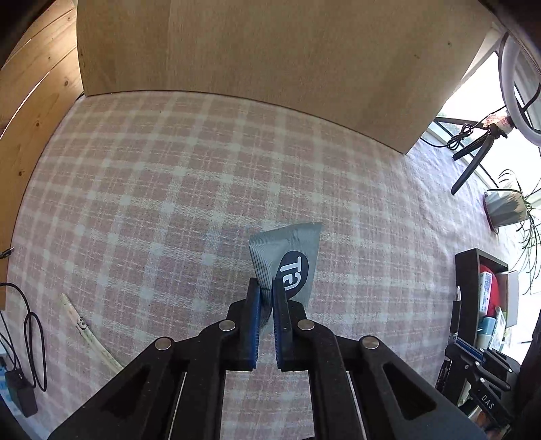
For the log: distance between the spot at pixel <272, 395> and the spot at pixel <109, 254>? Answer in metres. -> Approximately 0.19 metres.
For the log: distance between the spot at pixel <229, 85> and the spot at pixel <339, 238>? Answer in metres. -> Approximately 0.23 metres.
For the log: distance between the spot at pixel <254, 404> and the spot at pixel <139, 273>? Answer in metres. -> Approximately 0.15 metres.
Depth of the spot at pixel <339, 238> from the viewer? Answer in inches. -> Approximately 8 inches.
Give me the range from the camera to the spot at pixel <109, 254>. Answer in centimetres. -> Approximately 15 centimetres.
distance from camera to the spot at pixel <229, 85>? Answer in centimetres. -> Approximately 22 centimetres.
